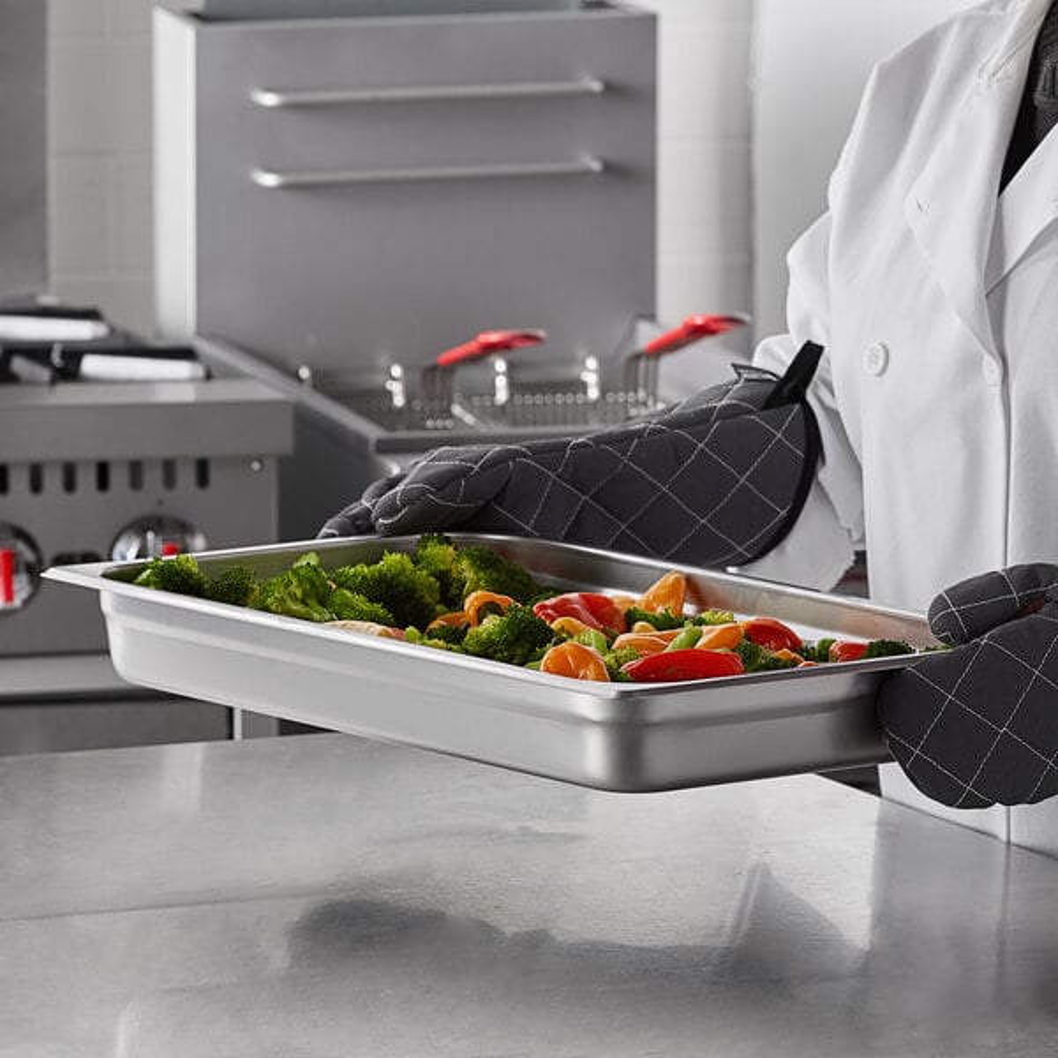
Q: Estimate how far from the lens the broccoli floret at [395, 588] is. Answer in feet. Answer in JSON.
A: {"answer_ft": 8.4}
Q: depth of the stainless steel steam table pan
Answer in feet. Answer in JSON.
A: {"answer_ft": 7.3}
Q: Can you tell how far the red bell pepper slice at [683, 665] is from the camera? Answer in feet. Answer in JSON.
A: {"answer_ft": 7.3}
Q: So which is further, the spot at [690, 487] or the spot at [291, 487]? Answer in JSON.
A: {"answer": "spot at [291, 487]"}
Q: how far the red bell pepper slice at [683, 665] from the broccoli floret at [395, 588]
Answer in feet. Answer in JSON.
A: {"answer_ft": 1.3}
